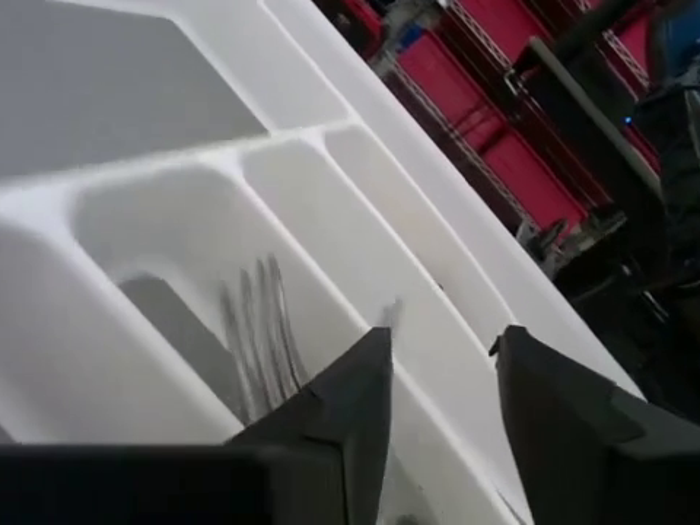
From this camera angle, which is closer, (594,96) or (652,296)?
(652,296)

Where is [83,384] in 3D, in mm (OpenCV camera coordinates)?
(-54, 25, 101)

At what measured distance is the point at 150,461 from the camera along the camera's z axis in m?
0.037

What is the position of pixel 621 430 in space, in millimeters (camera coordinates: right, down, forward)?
(35, 22, 57)

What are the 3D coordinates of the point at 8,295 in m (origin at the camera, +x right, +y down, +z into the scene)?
(-0.065, 0.006, 0.097)

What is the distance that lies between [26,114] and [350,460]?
0.134m

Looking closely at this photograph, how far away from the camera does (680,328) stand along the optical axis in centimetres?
28.2

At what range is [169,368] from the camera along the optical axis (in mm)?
98

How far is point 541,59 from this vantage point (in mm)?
772

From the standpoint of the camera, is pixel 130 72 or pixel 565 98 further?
pixel 565 98

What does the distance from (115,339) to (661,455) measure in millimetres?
94

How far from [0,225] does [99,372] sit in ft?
0.107

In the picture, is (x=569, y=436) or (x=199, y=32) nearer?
(x=569, y=436)

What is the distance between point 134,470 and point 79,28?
0.185 meters

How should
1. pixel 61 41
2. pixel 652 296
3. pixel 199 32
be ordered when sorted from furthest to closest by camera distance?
pixel 652 296, pixel 199 32, pixel 61 41

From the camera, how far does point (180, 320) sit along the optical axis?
135mm

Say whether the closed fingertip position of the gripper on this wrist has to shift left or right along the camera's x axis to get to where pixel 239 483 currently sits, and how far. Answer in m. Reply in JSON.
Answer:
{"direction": "left", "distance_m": 0.030}

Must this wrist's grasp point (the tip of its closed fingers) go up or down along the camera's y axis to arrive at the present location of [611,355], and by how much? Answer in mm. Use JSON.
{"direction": "down", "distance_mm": 42}

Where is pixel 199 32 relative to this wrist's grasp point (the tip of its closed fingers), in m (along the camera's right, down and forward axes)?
(-0.092, -0.128, 0.122)

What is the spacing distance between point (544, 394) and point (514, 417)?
18mm

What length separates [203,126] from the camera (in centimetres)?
18.9

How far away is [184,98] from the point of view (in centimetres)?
19.1

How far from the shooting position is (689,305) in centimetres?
27.1

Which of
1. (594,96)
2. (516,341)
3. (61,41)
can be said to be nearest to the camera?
(516,341)

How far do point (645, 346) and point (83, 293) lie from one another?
12.65 inches

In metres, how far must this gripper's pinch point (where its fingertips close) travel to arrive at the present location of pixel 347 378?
0.038

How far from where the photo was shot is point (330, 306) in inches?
5.62
